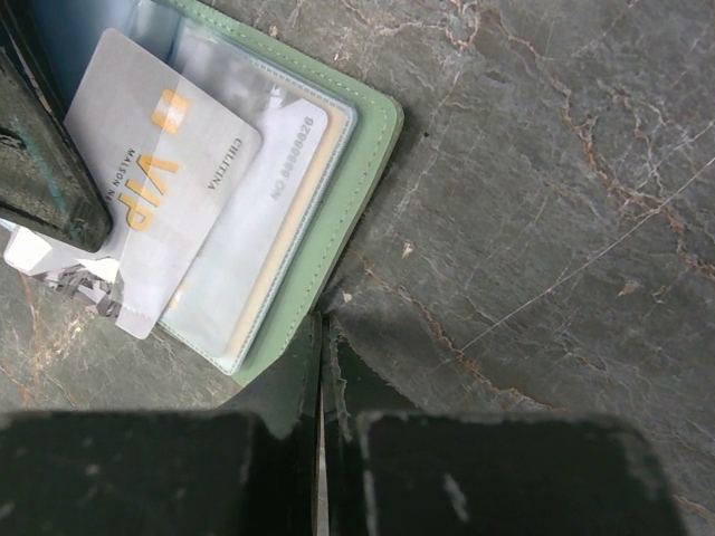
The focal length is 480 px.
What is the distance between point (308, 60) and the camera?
133 mm

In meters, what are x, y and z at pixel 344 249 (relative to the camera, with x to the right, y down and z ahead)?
(-0.004, -0.006, 0.146)

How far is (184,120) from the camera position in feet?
0.45

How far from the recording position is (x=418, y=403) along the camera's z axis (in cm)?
15.1

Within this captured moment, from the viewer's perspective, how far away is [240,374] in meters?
0.16

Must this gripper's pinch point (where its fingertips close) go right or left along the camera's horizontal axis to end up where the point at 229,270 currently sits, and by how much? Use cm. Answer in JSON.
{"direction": "left", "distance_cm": 2.9}

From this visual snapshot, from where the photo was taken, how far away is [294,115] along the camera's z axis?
0.13 meters

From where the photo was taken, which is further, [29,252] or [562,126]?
[29,252]

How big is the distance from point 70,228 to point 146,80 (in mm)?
51

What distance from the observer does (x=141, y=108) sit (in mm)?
138

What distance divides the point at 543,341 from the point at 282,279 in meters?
0.08

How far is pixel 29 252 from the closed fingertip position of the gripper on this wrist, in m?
0.10

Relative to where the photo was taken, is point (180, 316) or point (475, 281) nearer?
point (475, 281)

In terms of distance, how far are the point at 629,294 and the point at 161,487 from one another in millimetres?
128

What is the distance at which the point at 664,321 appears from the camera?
128mm

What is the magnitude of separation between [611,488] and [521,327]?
4.33 inches

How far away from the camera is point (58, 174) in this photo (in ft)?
0.45

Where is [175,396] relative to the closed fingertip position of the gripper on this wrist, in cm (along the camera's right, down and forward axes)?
(-5.7, 3.1, 2.8)

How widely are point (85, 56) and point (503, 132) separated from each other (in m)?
0.13

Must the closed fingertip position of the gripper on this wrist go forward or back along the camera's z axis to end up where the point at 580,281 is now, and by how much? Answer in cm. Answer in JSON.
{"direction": "back", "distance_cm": 1.8}

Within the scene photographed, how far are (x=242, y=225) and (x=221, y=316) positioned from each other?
32mm

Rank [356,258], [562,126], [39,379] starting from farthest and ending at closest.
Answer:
1. [39,379]
2. [356,258]
3. [562,126]

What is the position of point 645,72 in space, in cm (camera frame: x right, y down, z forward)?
(6.7, -4.6, 11.6)

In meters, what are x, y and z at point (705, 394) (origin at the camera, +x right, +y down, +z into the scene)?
(0.089, 0.033, 0.129)

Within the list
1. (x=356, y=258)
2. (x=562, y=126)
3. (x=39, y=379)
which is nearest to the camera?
(x=562, y=126)

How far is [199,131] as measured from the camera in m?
0.14
